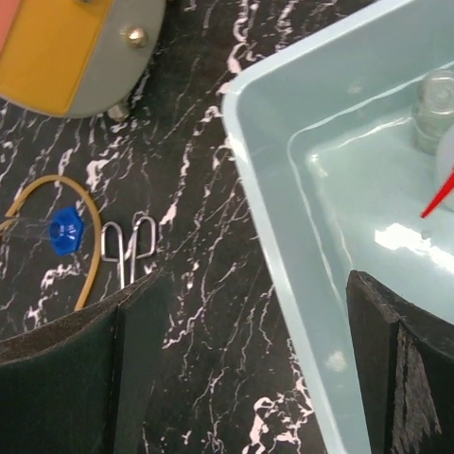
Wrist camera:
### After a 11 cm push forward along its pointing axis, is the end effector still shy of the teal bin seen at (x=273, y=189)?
Yes.

